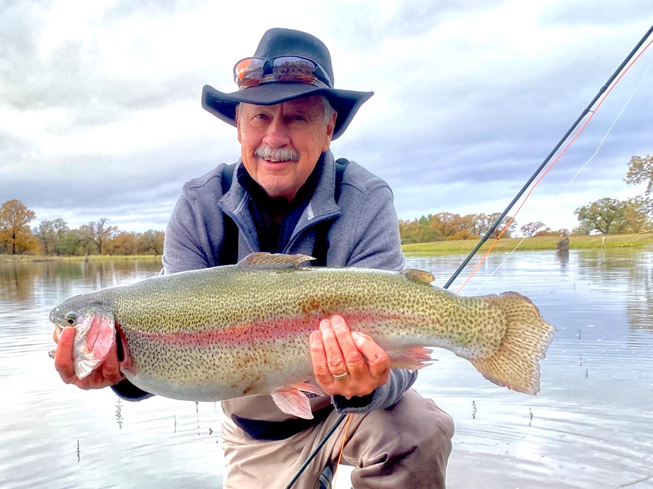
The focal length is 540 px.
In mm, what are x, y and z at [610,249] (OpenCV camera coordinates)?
(24086, 440, 46080)

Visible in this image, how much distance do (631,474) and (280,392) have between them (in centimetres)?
299

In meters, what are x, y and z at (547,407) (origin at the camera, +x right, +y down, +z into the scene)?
(2.37, 1.75, 5.84)

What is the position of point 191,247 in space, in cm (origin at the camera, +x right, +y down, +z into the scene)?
(-96, 2, 386)

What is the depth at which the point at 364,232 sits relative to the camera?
376 centimetres

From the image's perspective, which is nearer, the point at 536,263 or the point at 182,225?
the point at 182,225

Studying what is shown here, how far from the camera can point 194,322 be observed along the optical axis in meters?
2.98

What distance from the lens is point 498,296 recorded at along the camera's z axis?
287 centimetres

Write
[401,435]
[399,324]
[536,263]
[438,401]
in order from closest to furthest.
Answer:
1. [399,324]
2. [401,435]
3. [438,401]
4. [536,263]

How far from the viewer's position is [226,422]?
4.18 m

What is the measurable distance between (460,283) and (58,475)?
17055mm

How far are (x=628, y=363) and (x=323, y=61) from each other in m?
6.11

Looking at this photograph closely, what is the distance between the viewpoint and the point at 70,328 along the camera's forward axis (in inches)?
118

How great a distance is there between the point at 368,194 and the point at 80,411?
16.3 ft

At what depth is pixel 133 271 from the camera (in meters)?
35.6

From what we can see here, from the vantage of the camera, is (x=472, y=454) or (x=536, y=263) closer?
(x=472, y=454)

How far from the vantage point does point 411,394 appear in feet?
11.9

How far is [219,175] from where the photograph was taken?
4.14 m

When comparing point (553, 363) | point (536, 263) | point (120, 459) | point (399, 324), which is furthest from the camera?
point (536, 263)

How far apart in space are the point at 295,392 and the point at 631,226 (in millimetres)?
41346

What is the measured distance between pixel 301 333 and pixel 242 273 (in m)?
0.49

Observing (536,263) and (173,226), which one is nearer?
(173,226)

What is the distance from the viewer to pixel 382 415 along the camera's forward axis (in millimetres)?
3461
